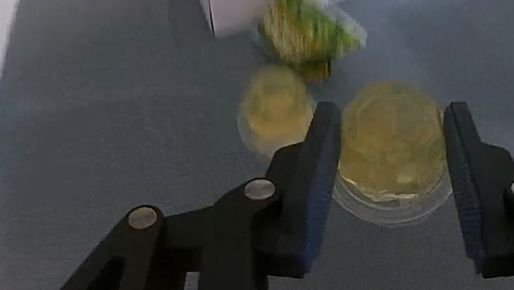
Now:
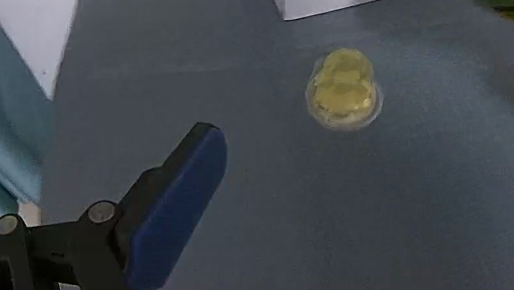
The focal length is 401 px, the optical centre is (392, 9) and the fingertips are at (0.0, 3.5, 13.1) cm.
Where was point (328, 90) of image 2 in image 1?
[259, 112]
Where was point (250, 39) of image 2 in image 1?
[178, 60]
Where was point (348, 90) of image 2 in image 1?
[279, 111]
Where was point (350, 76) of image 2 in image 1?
[280, 96]
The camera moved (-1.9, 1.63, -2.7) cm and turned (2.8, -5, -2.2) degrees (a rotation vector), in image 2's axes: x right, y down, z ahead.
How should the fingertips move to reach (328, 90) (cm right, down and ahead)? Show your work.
In image 1: (259, 112)
Lens distortion: too large to triangulate
Estimated depth ≈ 23.0 cm
Right of the camera ≈ -3.8 cm
Down from the camera ≈ 4.8 cm
Offset = (right, down, depth) − fingertips = (-3.8, 4.8, 23.0) − (0.0, 3.5, 13.1) = (-3.8, 1.3, 9.9) cm
Is that point where the fingertips would close? no
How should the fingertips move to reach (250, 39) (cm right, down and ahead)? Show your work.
In image 1: (178, 60)
Lens distortion: too large to triangulate
Estimated depth ≈ 26.2 cm
Right of the camera ≈ -9.8 cm
Down from the camera ≈ 2.1 cm
Offset = (right, down, depth) − fingertips = (-9.8, 2.1, 26.2) − (0.0, 3.5, 13.1) = (-9.8, -1.4, 13.1) cm
Is that point where the fingertips would close? no
